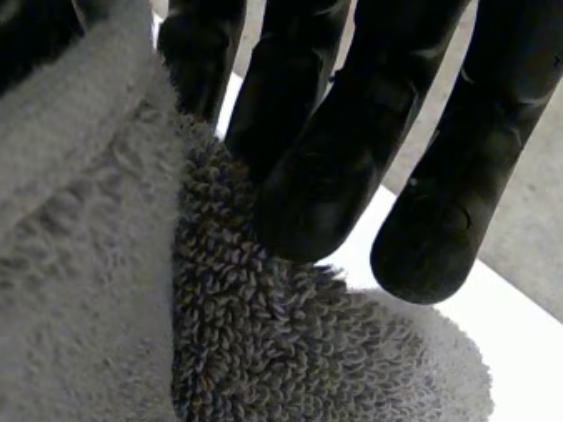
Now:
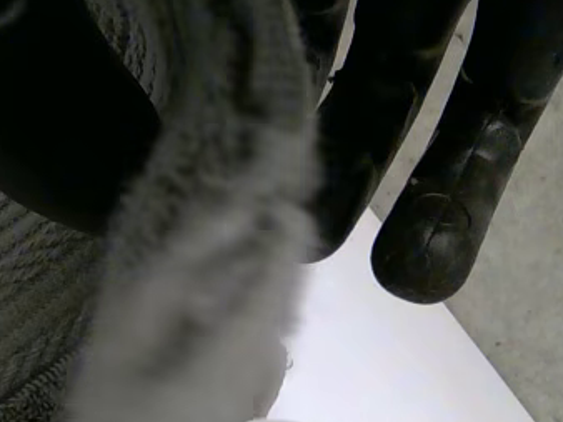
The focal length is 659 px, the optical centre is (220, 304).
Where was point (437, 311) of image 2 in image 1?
[501, 288]
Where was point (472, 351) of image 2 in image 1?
[547, 320]
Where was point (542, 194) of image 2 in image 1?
out of view
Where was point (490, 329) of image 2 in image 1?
[561, 295]
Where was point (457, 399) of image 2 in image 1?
[545, 369]
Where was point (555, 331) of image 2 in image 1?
out of view
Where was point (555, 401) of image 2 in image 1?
out of view
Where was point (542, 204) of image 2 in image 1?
out of view
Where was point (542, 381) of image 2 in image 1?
out of view
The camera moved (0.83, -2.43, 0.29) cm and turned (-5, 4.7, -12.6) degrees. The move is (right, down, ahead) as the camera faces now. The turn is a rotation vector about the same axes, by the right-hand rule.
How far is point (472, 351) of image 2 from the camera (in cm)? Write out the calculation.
In image 1: (547, 320)
Lens distortion: small
With the camera's turn undone = (547, 320) rotated by (5, -4.7, 12.6) degrees = (477, 326)
Disparity in y = 326 - 351 = -25 px
Pixels from centre = 326 - 304 = 22 px
Depth = (focal length * move down - pixels from centre * move ahead) / disparity = (659 * (-2.43) - 22 * 0.29) / (-25) = (-1601.37 - 6.38) / (-25) = -1607.75 / (-25) = 64.3 cm
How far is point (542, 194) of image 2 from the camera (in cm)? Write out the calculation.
In image 1: out of view, so can't triangulate
Depth ≈ 61.4 cm
